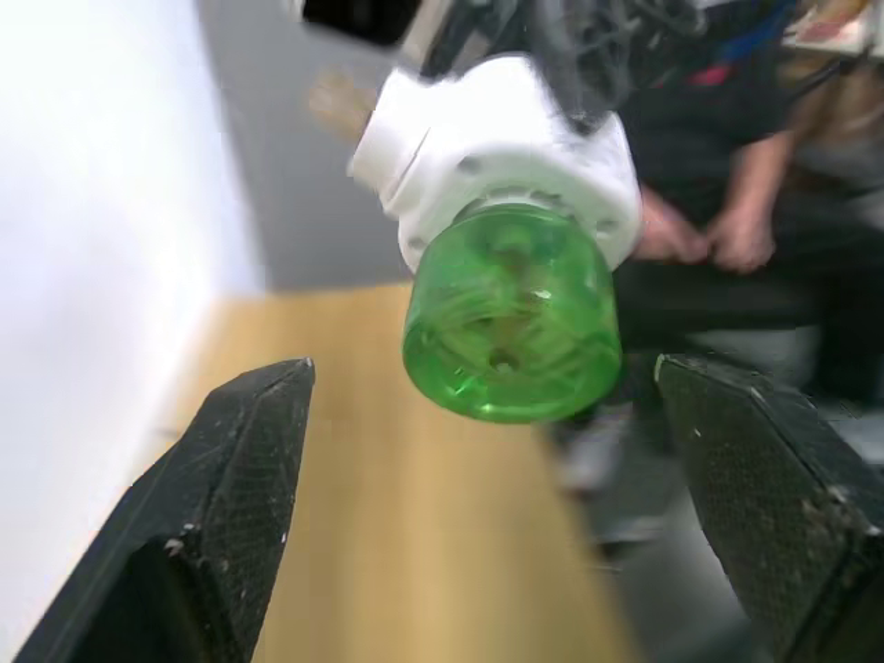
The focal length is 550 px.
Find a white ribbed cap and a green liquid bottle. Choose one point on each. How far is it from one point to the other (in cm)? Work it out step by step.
White ribbed cap: at (401, 120), depth ≈ 12.4 cm
Green liquid bottle: at (514, 339), depth ≈ 10.7 cm
Gap across the image ≈ 5.5 cm
Depth gap = 12.4 - 10.7 = 1.7 cm
Distance = sqrt(gap across the image^2 + depth gap^2) = sqrt(5.5^2 + 1.7^2) = 5.8 cm
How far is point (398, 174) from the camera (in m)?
0.13
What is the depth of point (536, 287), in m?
0.10
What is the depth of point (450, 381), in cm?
11.5
